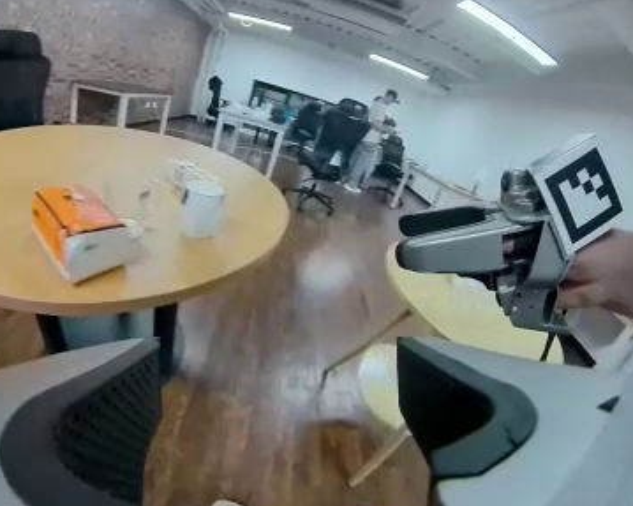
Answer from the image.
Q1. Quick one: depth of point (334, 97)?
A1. 504 cm

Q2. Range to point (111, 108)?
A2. 274 cm

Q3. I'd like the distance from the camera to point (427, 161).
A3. 539 cm

